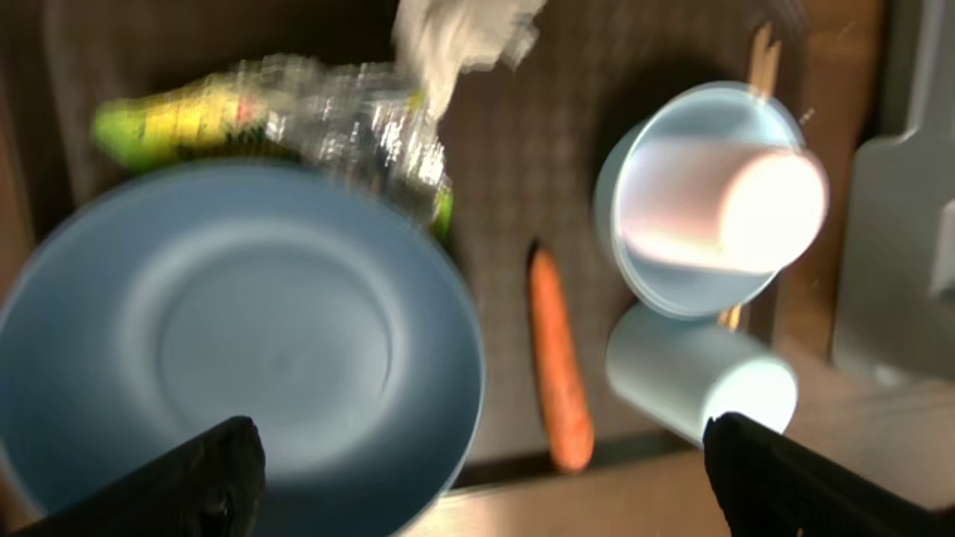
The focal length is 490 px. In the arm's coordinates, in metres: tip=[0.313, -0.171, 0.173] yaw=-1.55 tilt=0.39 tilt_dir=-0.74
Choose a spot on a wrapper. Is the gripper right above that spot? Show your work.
Wrapper: at (299, 121)
Where the gripper would land: (390, 274)
Gap right in the image ≈ -0.040 m
Gap up in the image ≈ 0.076 m
Image right, in the arm's axes = (cos(yaw), sin(yaw)) = (cos(-1.55), sin(-1.55)) = (0.021, -1.000)
Image up, in the arm's axes = (-sin(yaw), cos(yaw)) = (1.000, 0.021)
Move = gap right * image right + gap up * image up = -0.040 * (0.021, -1.000) + 0.076 * (1.000, 0.021) = (0.075, 0.042) m
Target = tip + move = (0.313, -0.171) + (0.075, 0.042) = (0.388, -0.129) m
Distance to move = sqrt(0.075^2 + 0.042^2) = 0.086 m
Lined up (within 0.02 m)? 0.086 >= 0.02, so no
